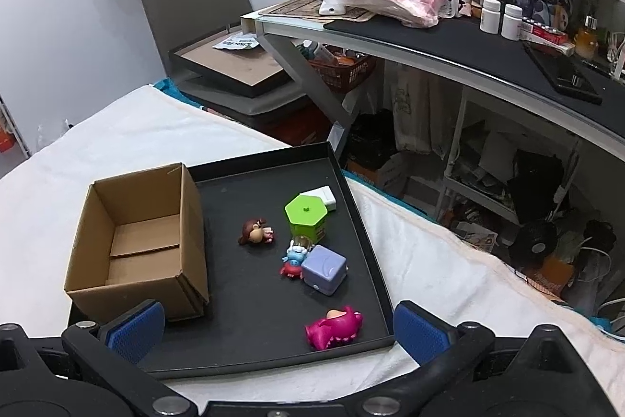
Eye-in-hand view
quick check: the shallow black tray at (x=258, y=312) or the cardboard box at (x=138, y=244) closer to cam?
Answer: The shallow black tray.
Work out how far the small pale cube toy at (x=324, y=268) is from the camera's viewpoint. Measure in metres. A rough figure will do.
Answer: Approx. 0.41 metres.
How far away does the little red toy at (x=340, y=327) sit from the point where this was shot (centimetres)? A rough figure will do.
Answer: Approx. 37 centimetres.
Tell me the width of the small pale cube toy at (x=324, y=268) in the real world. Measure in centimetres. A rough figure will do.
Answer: Approx. 5 centimetres.
